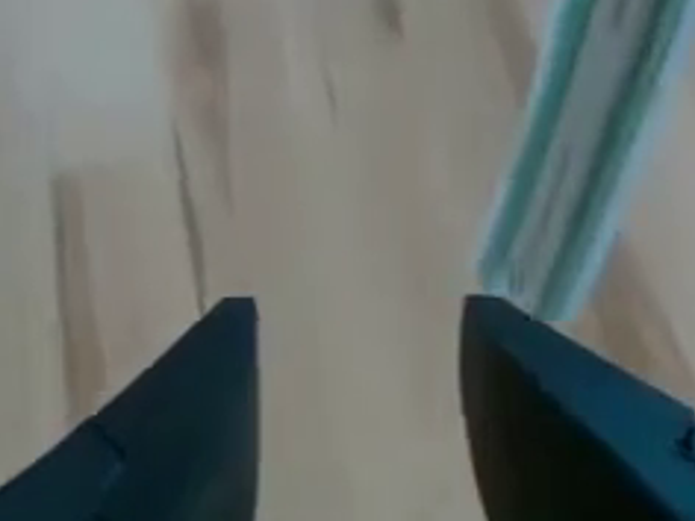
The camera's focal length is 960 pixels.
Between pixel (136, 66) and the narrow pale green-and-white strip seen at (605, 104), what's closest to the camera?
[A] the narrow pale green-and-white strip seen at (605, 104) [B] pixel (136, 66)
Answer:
[A] the narrow pale green-and-white strip seen at (605, 104)
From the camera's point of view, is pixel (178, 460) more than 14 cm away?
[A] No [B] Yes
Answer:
[A] No
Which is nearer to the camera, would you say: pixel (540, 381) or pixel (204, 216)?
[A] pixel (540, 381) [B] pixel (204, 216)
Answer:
[A] pixel (540, 381)
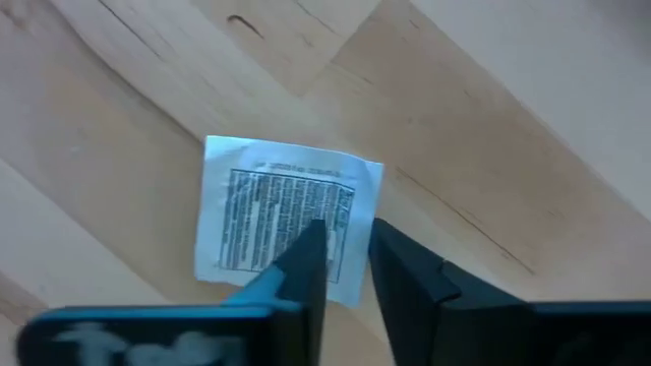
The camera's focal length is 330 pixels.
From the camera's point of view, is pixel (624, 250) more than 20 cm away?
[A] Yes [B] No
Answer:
[B] No
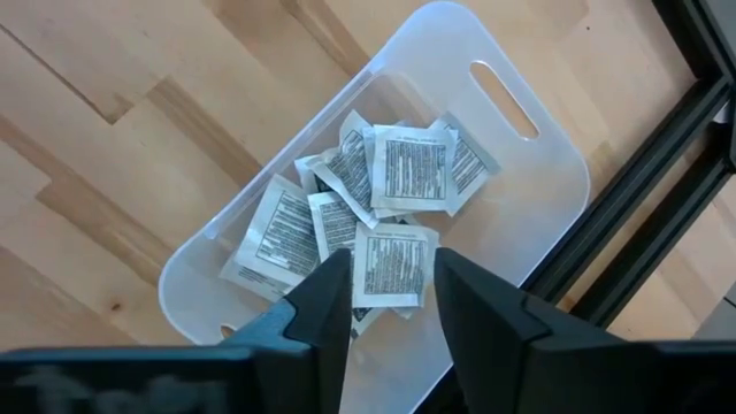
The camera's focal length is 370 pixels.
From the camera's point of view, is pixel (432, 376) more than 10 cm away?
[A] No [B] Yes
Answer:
[B] Yes
